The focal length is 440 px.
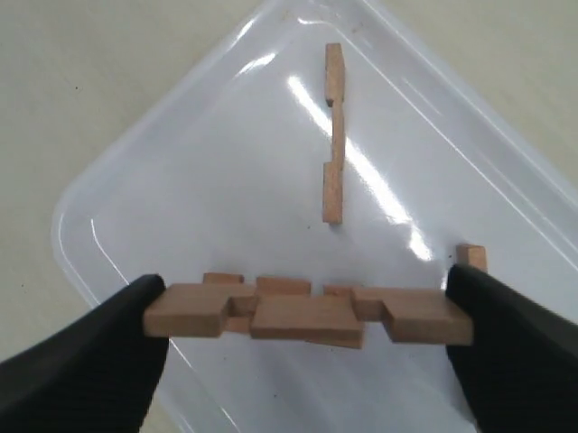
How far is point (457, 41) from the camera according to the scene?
206 millimetres

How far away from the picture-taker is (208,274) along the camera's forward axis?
0.692 feet

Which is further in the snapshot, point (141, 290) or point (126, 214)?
point (126, 214)

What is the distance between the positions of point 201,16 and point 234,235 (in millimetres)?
111

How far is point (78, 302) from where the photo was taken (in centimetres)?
22.5

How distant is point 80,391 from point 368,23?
0.191 m

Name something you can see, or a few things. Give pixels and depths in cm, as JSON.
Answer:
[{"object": "white tray", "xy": [227, 179], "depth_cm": 21.6}]

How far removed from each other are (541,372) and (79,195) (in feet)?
0.694

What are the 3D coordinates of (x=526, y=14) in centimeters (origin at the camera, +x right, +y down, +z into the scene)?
(10.7, -8.3, 20.2)

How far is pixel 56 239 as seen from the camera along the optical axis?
226 millimetres

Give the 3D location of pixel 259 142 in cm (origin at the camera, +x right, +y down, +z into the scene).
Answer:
(-1.4, -2.7, 21.5)

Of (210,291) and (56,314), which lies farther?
(56,314)

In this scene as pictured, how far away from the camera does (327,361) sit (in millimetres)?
203

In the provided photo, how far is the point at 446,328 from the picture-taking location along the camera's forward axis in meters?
0.101

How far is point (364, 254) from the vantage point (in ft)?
0.668

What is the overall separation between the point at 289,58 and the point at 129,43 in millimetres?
83

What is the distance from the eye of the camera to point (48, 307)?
228 mm

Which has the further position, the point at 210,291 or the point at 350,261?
the point at 350,261
